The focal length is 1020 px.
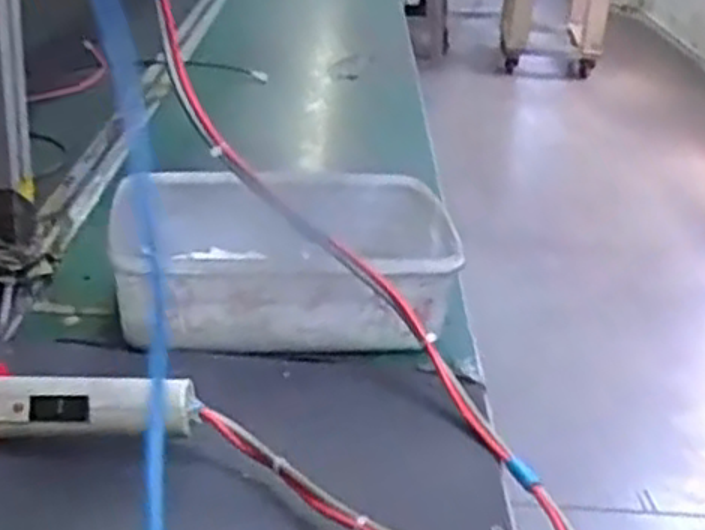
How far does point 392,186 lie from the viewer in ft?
2.46

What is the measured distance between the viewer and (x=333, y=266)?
0.62 m

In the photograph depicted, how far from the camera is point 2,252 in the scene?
2.117 feet

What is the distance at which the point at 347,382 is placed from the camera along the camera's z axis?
2.061 ft

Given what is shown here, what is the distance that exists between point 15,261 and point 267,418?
0.20 metres

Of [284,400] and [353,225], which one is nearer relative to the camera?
[284,400]

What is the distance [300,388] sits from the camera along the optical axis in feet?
2.03

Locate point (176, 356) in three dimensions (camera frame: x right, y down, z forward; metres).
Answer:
(-0.108, 0.056, 0.618)

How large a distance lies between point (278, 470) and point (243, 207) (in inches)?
11.30

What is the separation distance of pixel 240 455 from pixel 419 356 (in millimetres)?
166

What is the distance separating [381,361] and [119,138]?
471 millimetres

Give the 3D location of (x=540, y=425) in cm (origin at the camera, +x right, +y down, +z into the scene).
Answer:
(38.5, 32.9, 213.8)

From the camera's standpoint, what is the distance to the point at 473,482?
21.03 inches

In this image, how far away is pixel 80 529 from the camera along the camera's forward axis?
0.48 meters

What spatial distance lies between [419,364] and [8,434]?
0.841 ft

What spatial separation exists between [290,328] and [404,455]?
0.12 meters

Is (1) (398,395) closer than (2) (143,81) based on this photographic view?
Yes

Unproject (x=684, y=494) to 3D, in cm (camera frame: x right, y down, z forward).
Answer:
(54.7, 37.9, 174.4)

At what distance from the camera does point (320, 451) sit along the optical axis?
1.855 feet

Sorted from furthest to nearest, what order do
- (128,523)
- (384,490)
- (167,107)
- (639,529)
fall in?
(639,529) > (167,107) > (384,490) > (128,523)

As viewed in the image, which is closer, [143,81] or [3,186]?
[3,186]

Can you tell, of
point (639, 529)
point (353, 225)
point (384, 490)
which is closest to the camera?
point (384, 490)

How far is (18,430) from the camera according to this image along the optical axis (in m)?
0.52
